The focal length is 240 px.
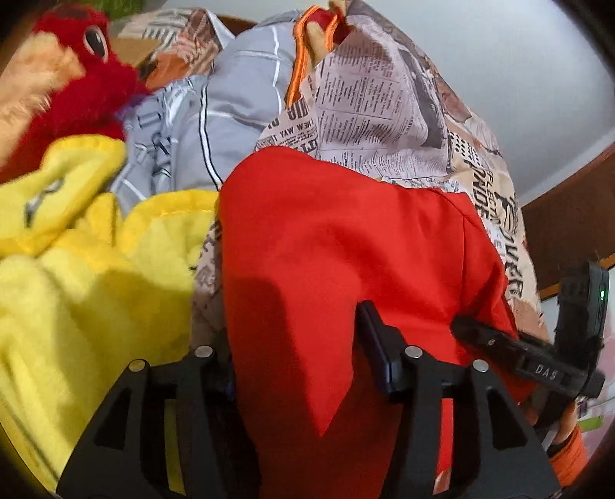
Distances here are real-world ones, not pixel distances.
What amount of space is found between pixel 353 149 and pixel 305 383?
0.241 m

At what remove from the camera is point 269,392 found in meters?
0.075

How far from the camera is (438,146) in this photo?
295mm

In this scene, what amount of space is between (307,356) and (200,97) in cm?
20.6

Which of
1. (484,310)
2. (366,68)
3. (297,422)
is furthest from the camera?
(366,68)

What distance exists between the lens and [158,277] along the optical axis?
0.105 m

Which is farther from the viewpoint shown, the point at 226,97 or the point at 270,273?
the point at 226,97

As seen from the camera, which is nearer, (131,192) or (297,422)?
(297,422)

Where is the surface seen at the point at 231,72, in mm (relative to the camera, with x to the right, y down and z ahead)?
(-68, -156, 160)

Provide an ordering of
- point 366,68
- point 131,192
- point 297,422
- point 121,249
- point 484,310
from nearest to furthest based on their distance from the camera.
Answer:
1. point 297,422
2. point 121,249
3. point 131,192
4. point 484,310
5. point 366,68

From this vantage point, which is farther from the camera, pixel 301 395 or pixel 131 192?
pixel 131 192

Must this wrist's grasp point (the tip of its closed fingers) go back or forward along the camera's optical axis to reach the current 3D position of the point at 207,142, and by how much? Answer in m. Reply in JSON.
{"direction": "forward", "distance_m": 0.021}

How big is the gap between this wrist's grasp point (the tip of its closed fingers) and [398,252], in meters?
0.063

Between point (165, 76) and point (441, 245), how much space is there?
1.717 ft

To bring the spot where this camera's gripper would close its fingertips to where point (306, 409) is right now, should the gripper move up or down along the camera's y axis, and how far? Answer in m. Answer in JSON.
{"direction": "down", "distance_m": 0.025}

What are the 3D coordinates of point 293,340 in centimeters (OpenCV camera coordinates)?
(-0.5, 3.4, 8.2)

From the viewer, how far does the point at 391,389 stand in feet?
0.211

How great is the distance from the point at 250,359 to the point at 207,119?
0.170 m

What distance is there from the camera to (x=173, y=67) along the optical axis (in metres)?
0.315

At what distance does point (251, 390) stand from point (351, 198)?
0.109 m

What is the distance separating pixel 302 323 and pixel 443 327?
121 mm

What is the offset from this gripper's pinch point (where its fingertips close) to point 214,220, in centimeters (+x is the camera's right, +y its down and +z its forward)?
(-5.9, -5.2, 1.0)

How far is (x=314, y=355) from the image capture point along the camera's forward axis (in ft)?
0.272

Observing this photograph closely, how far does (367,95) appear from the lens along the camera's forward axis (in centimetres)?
20.5

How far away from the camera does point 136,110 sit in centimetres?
16.2

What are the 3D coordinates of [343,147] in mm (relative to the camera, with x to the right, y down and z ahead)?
(40, -110, 243)

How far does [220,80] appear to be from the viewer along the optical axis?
0.519 ft
